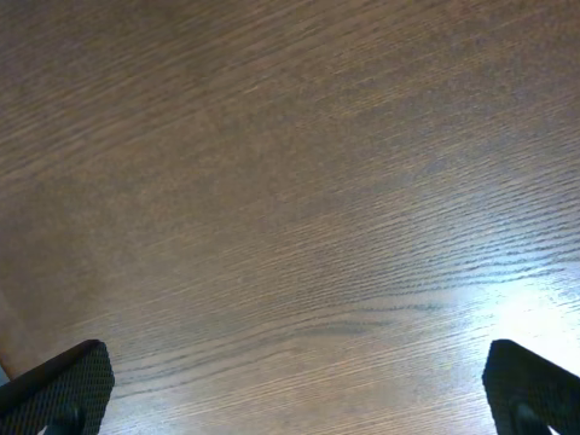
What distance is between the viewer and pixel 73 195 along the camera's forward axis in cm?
25.6

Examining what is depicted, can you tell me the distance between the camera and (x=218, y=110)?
9.17 inches

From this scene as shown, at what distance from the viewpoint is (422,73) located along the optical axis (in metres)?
0.217

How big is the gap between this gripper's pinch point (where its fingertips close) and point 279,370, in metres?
0.196

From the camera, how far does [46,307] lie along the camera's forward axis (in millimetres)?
281

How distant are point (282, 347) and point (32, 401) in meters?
0.214

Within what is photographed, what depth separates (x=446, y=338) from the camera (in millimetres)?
258

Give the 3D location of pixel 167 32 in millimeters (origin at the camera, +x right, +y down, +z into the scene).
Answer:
(-70, -107, 224)

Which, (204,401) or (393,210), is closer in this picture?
(393,210)

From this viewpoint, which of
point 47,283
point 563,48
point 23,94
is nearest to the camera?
point 563,48

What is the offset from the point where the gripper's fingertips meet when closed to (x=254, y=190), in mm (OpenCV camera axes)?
(-22, -51, 149)

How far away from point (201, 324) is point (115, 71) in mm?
171

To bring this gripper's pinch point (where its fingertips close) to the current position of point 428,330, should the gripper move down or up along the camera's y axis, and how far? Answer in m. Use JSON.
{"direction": "down", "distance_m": 0.040}

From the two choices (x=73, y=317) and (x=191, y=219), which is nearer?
(x=191, y=219)

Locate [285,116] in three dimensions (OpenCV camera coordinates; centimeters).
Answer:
(-0.2, -5.9, 23.0)

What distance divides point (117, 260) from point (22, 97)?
4.63 inches

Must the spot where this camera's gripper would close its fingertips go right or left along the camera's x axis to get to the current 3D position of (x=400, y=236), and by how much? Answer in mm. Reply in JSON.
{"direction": "right", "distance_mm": 68}

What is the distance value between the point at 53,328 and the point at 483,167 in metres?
0.312

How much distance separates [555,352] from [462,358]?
5.9 centimetres

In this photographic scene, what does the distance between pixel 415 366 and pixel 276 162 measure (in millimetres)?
166

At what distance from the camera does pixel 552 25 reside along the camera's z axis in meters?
0.204

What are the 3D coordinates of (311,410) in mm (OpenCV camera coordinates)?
(15, 139, 283)

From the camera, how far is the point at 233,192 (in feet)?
0.805

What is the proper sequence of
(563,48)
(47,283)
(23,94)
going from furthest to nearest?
(47,283) > (23,94) > (563,48)

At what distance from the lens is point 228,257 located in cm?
25.7

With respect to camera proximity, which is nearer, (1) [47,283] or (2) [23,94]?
(2) [23,94]

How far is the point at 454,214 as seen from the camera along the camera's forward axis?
235mm
